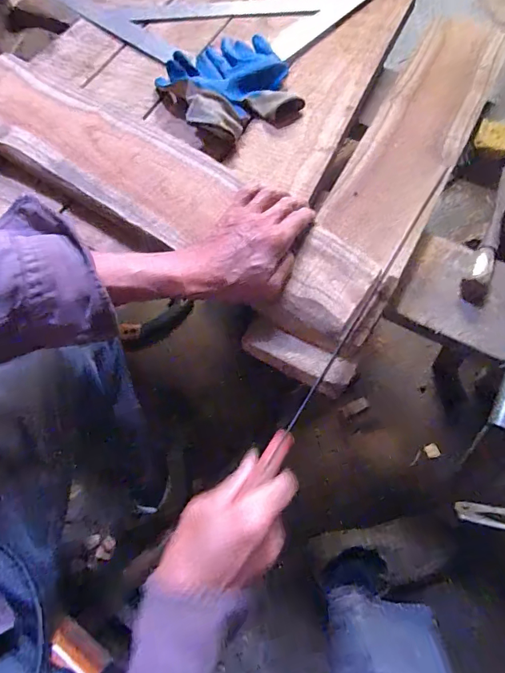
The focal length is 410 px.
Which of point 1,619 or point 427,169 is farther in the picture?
point 427,169

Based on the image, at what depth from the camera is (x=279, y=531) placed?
33.8 cm

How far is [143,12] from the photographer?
68.0 centimetres

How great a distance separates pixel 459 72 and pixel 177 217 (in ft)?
1.613

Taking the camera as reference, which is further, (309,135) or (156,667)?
(309,135)

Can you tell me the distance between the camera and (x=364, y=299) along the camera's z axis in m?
0.425

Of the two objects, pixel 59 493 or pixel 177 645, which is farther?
pixel 59 493

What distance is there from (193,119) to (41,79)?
249mm

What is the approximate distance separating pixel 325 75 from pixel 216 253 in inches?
15.84

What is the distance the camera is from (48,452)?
516mm

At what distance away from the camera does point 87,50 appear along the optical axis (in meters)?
0.641

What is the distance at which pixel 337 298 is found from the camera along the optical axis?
1.399 feet

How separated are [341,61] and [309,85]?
0.087m

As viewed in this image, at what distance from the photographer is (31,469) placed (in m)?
0.503

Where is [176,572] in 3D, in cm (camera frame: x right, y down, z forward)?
(-5.6, 17.2, 32.0)

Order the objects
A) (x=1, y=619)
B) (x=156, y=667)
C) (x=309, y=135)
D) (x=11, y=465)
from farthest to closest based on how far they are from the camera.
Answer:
(x=309, y=135)
(x=11, y=465)
(x=1, y=619)
(x=156, y=667)

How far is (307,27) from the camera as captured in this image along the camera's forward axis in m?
0.655

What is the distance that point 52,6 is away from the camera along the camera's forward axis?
765 millimetres

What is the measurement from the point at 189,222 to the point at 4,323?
225 millimetres

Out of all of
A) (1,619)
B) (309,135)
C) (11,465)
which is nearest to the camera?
(1,619)

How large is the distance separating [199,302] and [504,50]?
0.750 meters

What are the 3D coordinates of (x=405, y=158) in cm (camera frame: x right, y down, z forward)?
(20.8, -24.3, 54.4)

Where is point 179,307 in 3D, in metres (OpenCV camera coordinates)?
(-0.175, -0.071, 0.985)
